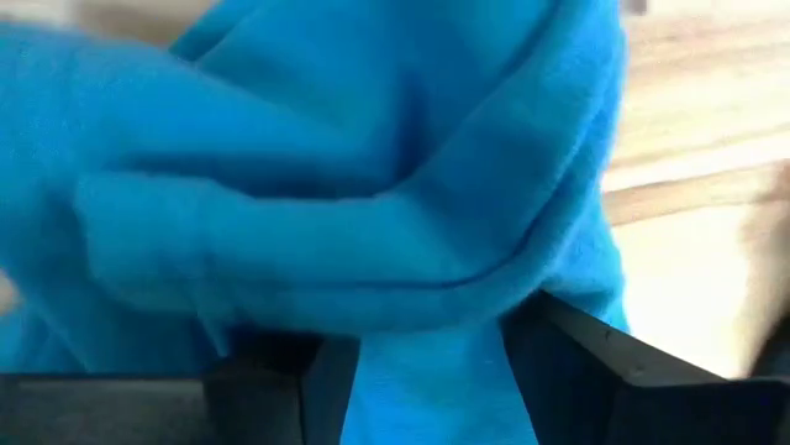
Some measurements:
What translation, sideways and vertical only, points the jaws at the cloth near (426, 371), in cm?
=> left by 0.3, down by 1.3
